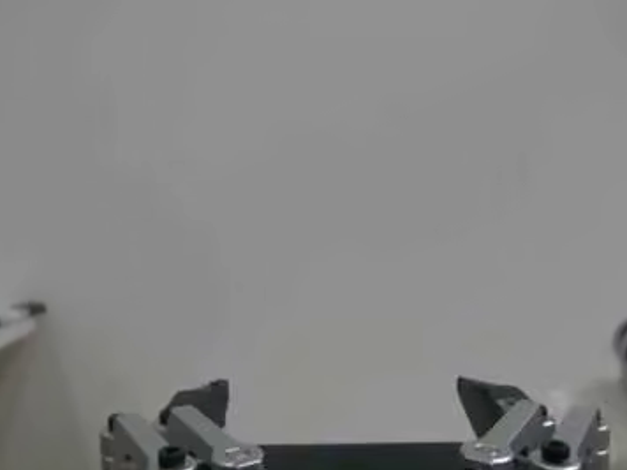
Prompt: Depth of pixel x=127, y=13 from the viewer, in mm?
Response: about 618 millimetres

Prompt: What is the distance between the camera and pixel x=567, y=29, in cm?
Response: about 58.5 centimetres

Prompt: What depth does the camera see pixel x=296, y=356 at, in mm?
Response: about 645 millimetres

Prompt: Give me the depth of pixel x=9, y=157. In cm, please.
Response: about 64.5 centimetres

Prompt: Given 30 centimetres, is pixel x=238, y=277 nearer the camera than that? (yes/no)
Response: no

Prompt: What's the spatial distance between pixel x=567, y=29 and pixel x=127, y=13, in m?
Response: about 0.455 metres

